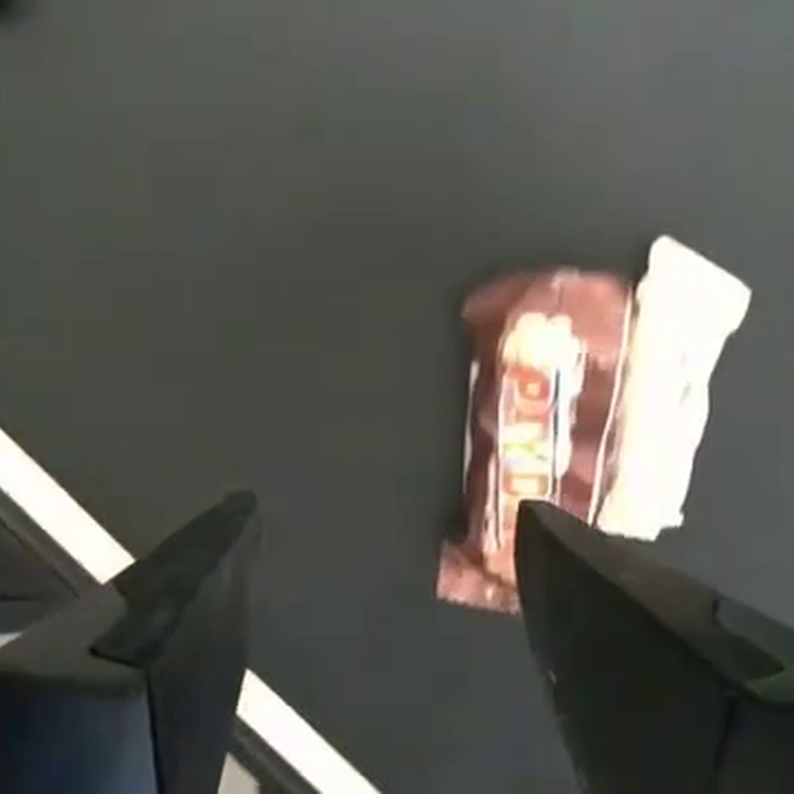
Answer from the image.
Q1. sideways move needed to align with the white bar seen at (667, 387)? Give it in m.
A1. Just about 0.070 metres right.

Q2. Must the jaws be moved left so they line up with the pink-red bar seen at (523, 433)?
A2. No.

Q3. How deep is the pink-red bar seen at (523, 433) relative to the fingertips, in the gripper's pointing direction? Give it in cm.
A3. The pink-red bar seen at (523, 433) is 7.0 centimetres ahead.

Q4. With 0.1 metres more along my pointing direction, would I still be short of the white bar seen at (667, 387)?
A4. No.

